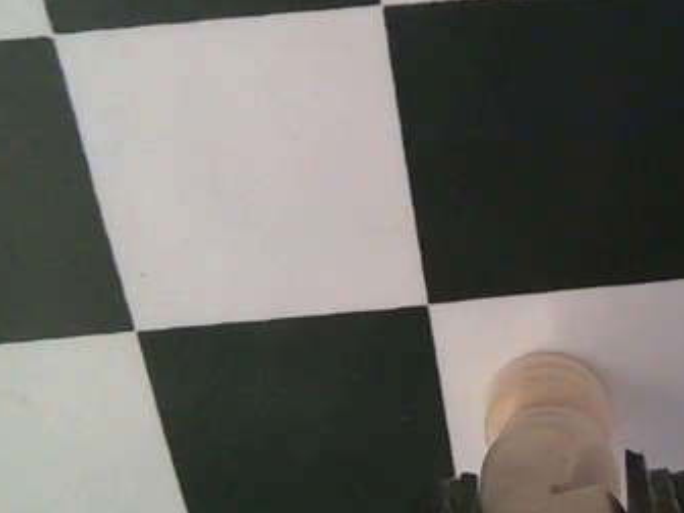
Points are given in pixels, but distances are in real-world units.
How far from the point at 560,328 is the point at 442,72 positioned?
36mm

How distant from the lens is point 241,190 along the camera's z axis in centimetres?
11.0

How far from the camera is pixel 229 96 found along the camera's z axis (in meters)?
0.106

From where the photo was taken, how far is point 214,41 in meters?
0.103

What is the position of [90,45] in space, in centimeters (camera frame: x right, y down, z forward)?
(-2.7, -2.4, 10.6)

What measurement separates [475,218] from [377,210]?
0.012m

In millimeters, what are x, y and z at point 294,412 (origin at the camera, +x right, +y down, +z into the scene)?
(-6, 20, 121)

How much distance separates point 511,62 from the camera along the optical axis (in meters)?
0.098

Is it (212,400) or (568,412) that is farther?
(212,400)

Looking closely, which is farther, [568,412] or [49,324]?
[49,324]

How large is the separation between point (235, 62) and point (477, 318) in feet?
0.139

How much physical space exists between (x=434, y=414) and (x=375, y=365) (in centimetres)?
1.1

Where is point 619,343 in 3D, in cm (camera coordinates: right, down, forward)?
(3.6, 1.1, 11.0)

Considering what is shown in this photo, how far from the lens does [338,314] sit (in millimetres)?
114

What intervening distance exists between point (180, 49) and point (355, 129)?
2.1 centimetres

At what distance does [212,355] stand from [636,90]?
2.48 inches

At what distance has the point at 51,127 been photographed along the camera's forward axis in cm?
11.1

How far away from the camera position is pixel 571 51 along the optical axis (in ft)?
0.318

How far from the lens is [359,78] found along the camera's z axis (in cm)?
10.2

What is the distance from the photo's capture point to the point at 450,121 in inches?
4.03

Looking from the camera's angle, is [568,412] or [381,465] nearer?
[568,412]
